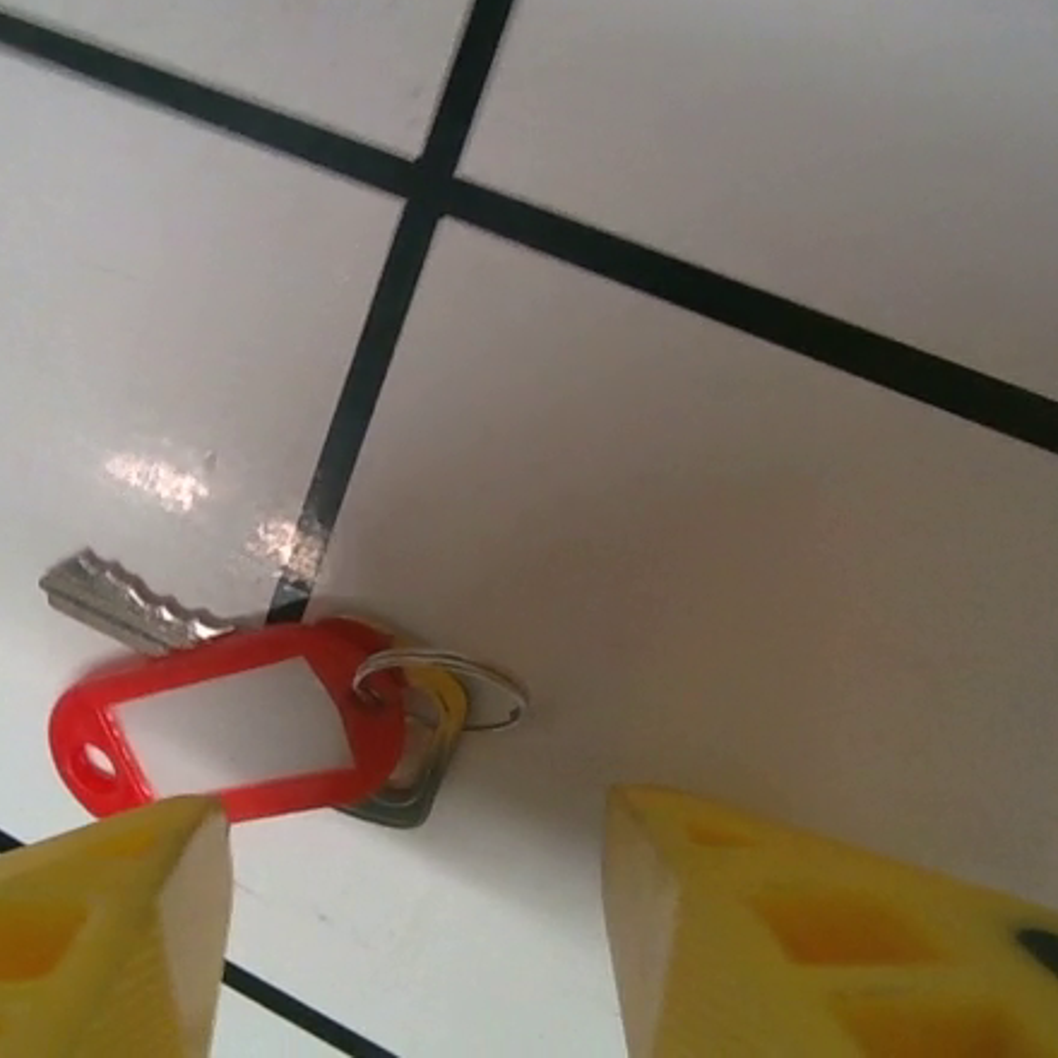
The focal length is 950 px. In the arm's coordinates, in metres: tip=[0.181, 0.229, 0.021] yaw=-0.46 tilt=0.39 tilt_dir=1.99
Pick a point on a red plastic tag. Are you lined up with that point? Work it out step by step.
Red plastic tag: pixel (239, 729)
Spot straight below the gripper: (448, 778)
Error right in the image ≈ -0.025 m
Error up in the image ≈ 0.003 m
Image right, in the arm's axes = (cos(yaw), sin(yaw)) = (cos(-0.46), sin(-0.46)) = (0.896, -0.444)
Image up, in the arm's axes = (-sin(yaw), cos(yaw)) = (0.444, 0.896)
Move = error right * image right + error up * image up = -0.025 * (0.896, -0.444) + 0.003 * (0.444, 0.896) = (-0.021, 0.014) m
Goal = tip + move = (0.181, 0.229) + (-0.021, 0.014) = (0.160, 0.243) m
Distance to move = sqrt((-0.021)^2 + 0.014^2) = 0.025 m
Lined up (within 0.02 m)? 0.025 >= 0.02, so no
